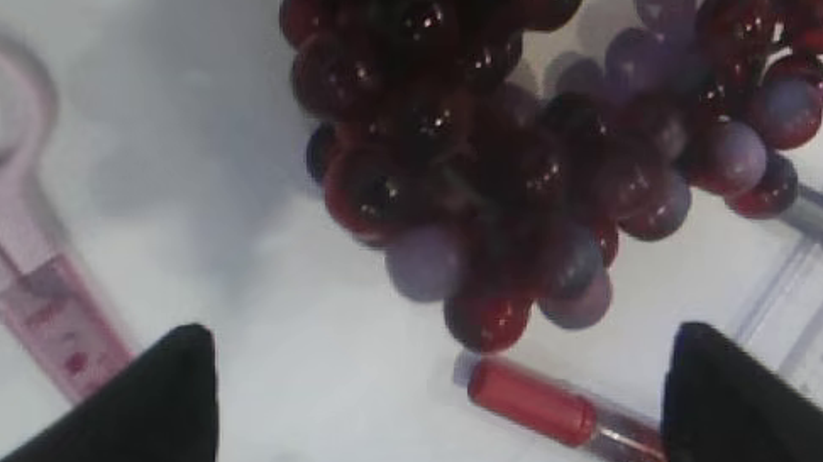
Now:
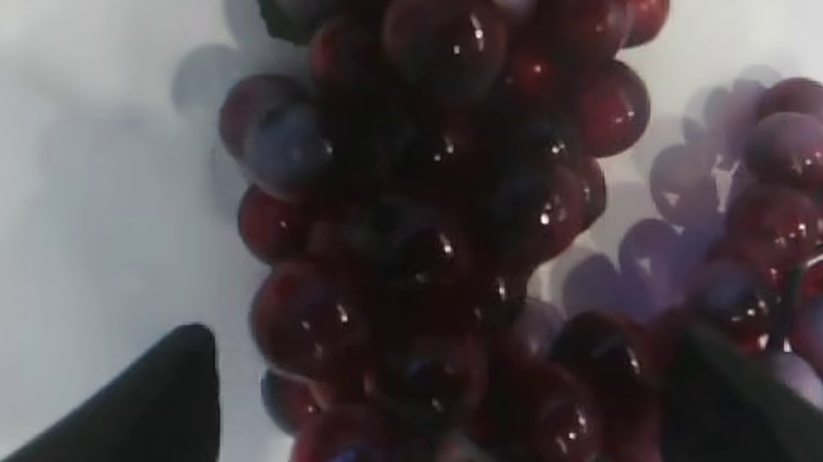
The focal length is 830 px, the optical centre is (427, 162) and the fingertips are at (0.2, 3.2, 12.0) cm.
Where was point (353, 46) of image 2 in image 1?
out of view
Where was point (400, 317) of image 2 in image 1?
[403, 72]
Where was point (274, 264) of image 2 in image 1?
[306, 38]
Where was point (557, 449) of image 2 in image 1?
[535, 189]
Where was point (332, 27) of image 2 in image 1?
out of view
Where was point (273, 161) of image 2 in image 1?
out of view
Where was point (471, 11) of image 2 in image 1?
out of view
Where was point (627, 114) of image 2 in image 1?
out of view
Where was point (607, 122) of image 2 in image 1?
out of view
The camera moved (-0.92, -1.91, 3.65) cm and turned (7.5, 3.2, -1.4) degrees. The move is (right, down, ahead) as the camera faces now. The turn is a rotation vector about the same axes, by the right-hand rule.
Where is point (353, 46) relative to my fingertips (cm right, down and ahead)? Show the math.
In image 1: out of view, so can't triangulate
Depth ≈ 13.2 cm
Right of the camera = (x - centre x) × depth / focal length = (353 - 427) × 13.2 / 830 = -1.2 cm
Down from the camera = (y - centre y) × depth / focal length = (46 - 162) × 13.2 / 830 = -1.8 cm
Offset = (right, down, depth) - fingertips = (-1.2, -1.8, 13.2) - (0.2, 3.2, 12.0) = (-1.4, -5.0, 1.2) cm
Would closing now pinch that exact spot? no
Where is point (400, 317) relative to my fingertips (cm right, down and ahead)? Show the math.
In image 1: (403, 72)
Lens distortion: small
Without the rotation = (403, 72) rotated by (-7.5, -3.2, 1.4) degrees = (358, 180)
Shift in y = 180 - 317 = -137 px
Pixels from centre = 180 - 162 = 18 px
Depth = (focal length × move down - pixels from centre × move ahead) / shift = (830 × (-1.91) - 18 × 3.65) / (-137) = (-1585.3 - 65.7) / (-137) = -1651 / (-137) = 12.1 cm
Right of the camera = (x - centre x) × depth / focal length = (400 - 427) × 12.1 / 830 = -0.4 cm
Down from the camera = (y - centre y) × depth / focal length = (317 - 162) × 12.1 / 830 = 2.3 cm
Offset = (right, down, depth) - fingertips = (-0.4, 2.3, 12.1) - (0.2, 3.2, 12.0) = (-0.6, -0.9, 0.1) cm
Would closing now pinch that exact spot? yes
